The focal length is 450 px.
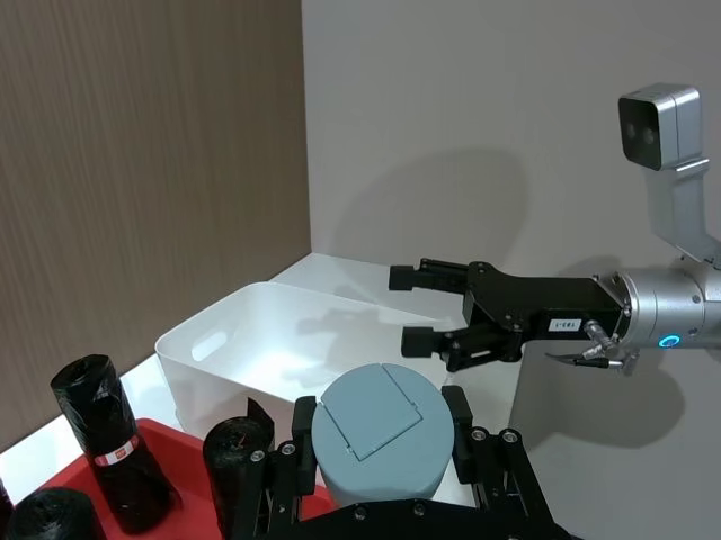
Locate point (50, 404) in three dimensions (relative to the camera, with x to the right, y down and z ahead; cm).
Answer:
(-36.7, 16.5, 51.7)

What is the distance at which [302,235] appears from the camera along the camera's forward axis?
96.2 cm

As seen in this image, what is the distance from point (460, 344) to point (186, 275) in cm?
53.5

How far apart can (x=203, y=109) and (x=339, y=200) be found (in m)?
0.34

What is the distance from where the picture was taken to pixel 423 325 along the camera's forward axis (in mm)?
528

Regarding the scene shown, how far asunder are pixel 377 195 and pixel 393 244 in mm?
104

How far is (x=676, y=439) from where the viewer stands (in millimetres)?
797

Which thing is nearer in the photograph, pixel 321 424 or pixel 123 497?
pixel 321 424

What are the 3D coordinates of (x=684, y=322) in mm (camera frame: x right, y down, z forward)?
(209, 38, 285)

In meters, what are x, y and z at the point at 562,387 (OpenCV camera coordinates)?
(0.391, 0.241, 0.862)

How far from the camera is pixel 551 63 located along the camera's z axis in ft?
2.18

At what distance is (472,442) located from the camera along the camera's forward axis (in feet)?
0.51

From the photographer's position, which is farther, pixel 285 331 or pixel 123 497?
pixel 285 331

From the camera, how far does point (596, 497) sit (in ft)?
3.00

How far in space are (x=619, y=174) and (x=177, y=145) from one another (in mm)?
659

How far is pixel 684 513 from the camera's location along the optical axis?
843 mm

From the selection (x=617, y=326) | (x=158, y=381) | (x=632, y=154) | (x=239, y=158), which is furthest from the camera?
(x=239, y=158)

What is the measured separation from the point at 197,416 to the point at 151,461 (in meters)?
0.08

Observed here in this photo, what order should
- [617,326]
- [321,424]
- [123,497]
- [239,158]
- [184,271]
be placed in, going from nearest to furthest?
[321,424], [617,326], [123,497], [184,271], [239,158]

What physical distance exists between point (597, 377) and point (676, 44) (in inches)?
21.99

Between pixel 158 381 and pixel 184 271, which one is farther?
pixel 184 271

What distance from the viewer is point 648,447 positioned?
32.50 inches

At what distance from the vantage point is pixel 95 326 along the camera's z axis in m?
0.55
